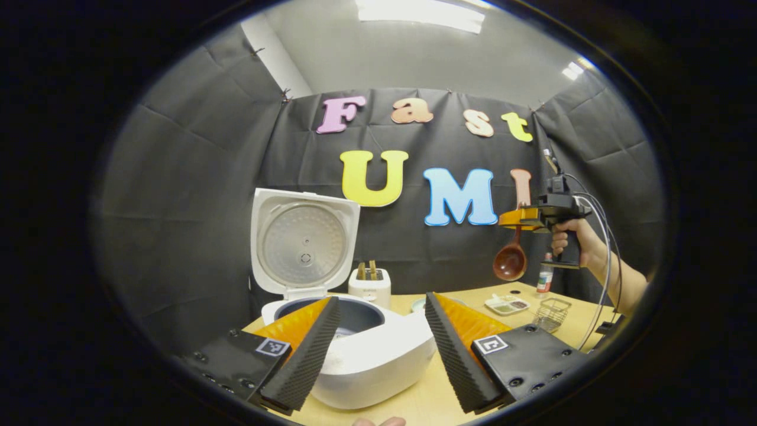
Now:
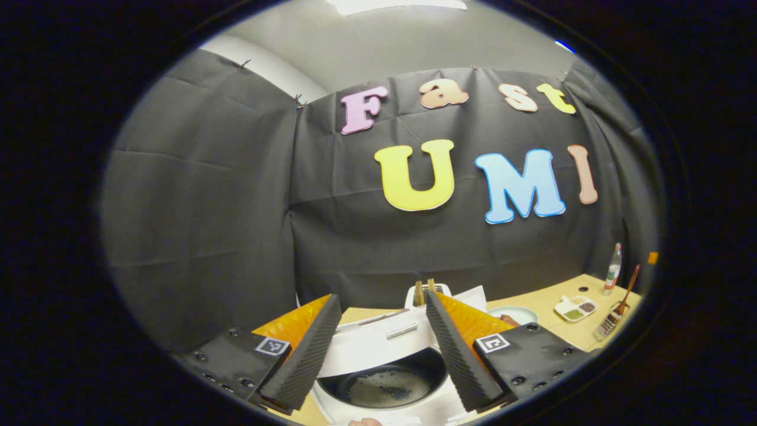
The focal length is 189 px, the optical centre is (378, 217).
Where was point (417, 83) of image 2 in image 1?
[393, 98]
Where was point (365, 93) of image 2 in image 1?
[346, 100]
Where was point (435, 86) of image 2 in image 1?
[408, 104]
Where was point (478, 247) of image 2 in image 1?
[415, 242]
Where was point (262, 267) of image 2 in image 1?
[223, 240]
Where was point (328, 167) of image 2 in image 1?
[298, 159]
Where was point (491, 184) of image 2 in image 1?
[433, 193]
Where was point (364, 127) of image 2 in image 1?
[337, 130]
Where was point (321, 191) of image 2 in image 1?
[287, 179]
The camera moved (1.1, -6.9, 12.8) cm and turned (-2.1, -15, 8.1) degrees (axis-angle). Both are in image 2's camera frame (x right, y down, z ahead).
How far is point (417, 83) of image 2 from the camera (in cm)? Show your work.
In image 1: (393, 98)
Lens distortion: too large to triangulate
Depth ≈ 76.5 cm
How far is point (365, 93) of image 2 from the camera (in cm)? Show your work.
In image 1: (346, 100)
Lens distortion: too large to triangulate
Depth ≈ 85.4 cm
